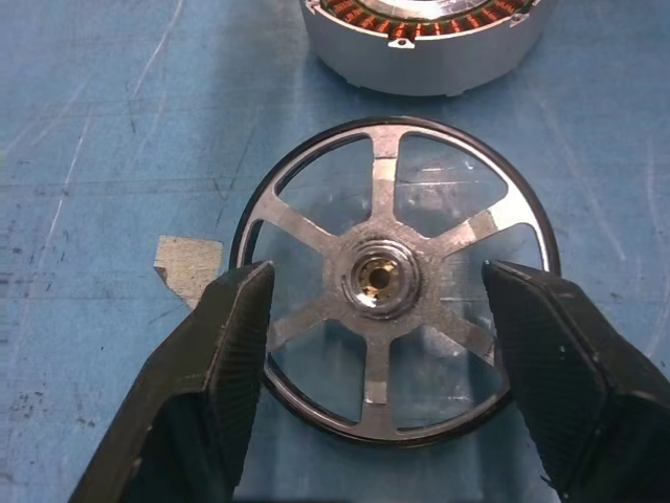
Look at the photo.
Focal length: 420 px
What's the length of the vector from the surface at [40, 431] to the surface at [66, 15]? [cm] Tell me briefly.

Measured point to point, the surface at [40, 431] and the surface at [66, 15] are 18.7 centimetres apart.

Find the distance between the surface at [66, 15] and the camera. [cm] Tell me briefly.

In this image, the depth of the surface at [66, 15] is roughly 19.6 centimetres.

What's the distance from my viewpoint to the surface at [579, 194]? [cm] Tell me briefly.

The surface at [579, 194] is at a depth of 13.0 centimetres.

